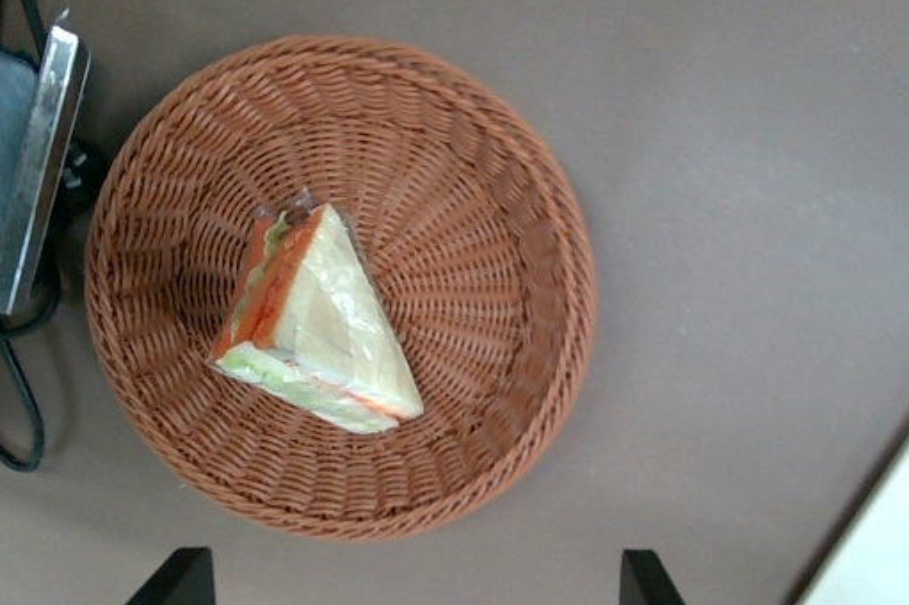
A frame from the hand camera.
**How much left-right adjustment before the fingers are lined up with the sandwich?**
Something like 6.5 cm left.

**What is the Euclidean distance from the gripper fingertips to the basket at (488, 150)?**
About 27.5 cm.

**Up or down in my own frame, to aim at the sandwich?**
That's a move up.

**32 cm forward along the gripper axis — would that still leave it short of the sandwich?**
no

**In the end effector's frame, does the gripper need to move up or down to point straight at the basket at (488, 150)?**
It's up in the gripper's frame.

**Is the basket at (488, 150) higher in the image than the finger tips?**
Yes.

